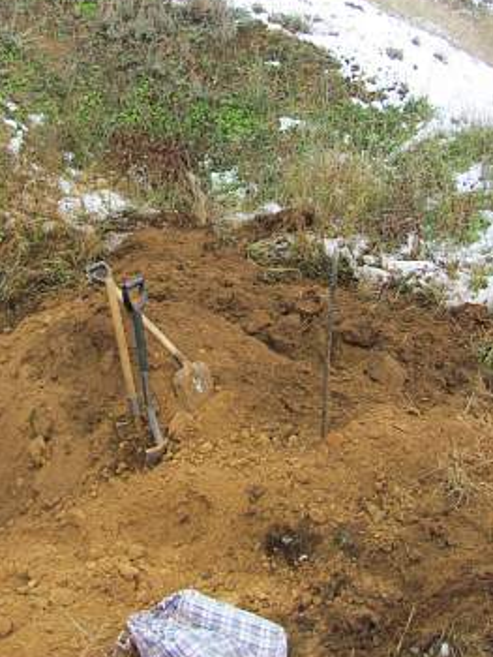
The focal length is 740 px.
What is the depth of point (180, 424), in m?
3.354
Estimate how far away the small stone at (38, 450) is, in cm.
330.9
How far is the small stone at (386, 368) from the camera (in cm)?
391.8
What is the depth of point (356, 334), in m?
4.156
